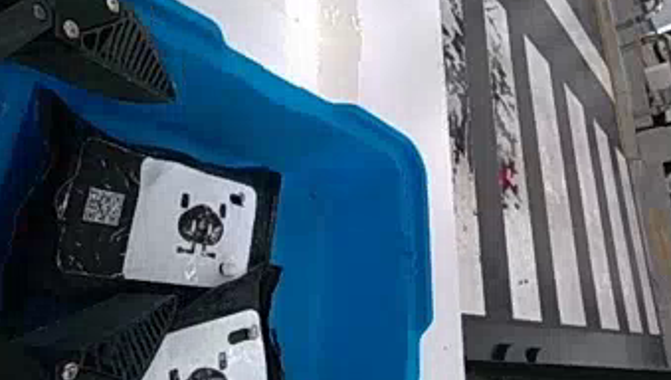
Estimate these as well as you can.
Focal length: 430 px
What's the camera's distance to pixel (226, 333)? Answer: Approx. 18.0 cm.
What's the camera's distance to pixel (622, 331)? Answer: Approx. 384.6 cm.
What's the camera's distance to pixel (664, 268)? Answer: Approx. 552.2 cm.
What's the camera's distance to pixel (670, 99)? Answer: Approx. 623.8 cm.
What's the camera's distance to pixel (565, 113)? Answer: Approx. 394.9 cm.
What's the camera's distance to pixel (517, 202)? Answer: Approx. 266.6 cm.
